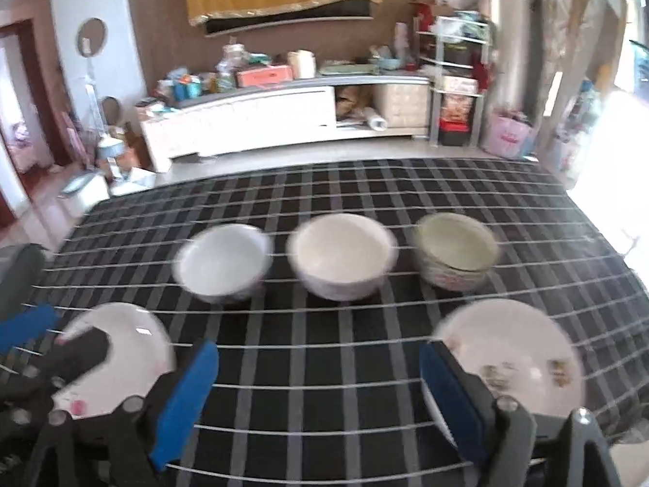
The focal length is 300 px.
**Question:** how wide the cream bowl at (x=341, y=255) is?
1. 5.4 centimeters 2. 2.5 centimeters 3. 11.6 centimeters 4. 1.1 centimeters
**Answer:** 3.

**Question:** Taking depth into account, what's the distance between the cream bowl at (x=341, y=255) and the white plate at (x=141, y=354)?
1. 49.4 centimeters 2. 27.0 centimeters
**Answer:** 2.

